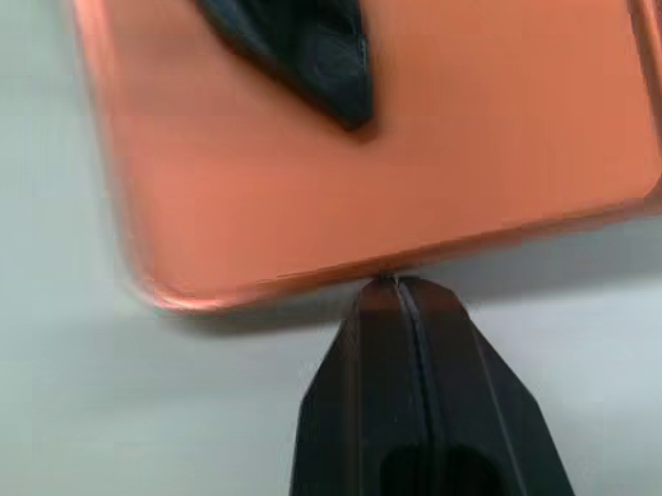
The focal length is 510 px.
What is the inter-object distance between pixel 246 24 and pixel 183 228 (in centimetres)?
3.8

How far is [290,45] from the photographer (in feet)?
0.30

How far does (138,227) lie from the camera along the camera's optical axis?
96 mm

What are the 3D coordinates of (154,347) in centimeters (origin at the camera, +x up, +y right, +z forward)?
(-1.9, -3.3, 9.6)

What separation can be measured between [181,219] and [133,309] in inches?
0.81

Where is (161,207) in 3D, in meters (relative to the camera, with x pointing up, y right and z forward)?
(0.007, -0.031, 0.094)

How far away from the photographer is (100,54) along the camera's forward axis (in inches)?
3.78

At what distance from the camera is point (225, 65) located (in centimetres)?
9.6

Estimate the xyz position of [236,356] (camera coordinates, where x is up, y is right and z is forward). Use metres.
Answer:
(-0.021, -0.018, 0.097)

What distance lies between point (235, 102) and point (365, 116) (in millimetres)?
25

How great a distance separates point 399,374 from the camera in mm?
65

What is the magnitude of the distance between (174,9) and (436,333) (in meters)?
0.08

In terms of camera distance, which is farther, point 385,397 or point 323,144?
point 323,144

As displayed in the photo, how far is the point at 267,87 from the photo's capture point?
96 millimetres

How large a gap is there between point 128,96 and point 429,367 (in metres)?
0.07

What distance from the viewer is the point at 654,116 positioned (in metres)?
0.10

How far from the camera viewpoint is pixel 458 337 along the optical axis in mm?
70

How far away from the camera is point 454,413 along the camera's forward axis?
0.06 metres

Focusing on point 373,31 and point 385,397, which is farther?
point 373,31

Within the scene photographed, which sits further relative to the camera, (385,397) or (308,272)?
(308,272)
